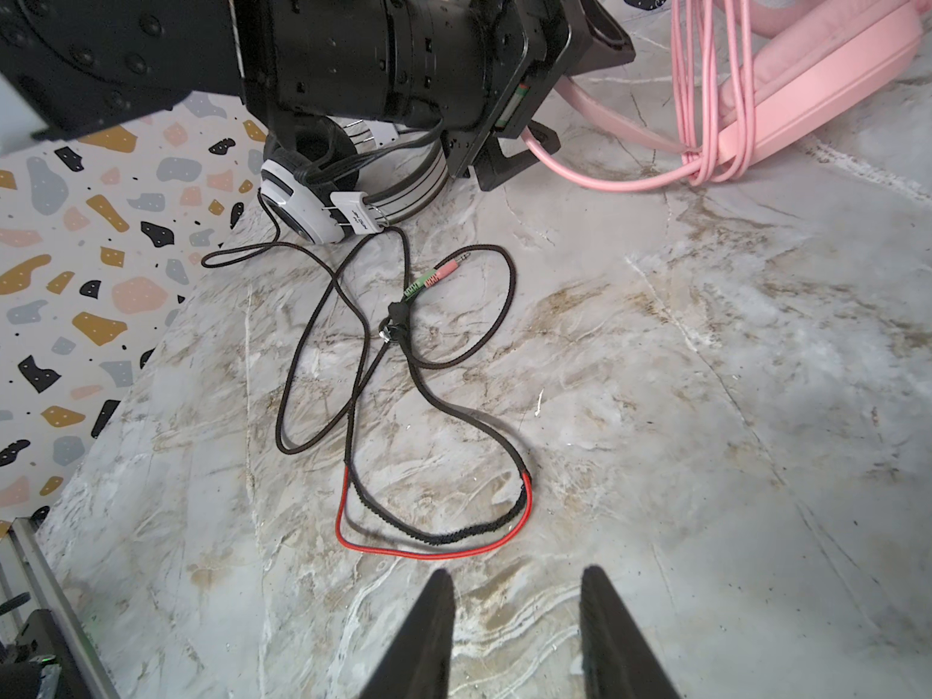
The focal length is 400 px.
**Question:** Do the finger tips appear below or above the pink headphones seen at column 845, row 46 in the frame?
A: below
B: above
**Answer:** A

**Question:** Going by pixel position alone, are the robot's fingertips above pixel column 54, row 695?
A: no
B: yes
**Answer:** B

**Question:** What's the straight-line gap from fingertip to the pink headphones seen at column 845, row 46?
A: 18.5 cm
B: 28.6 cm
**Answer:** B

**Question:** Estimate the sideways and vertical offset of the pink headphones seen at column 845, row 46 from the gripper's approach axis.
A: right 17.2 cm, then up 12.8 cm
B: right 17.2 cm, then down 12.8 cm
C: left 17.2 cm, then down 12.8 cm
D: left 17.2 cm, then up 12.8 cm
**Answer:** A

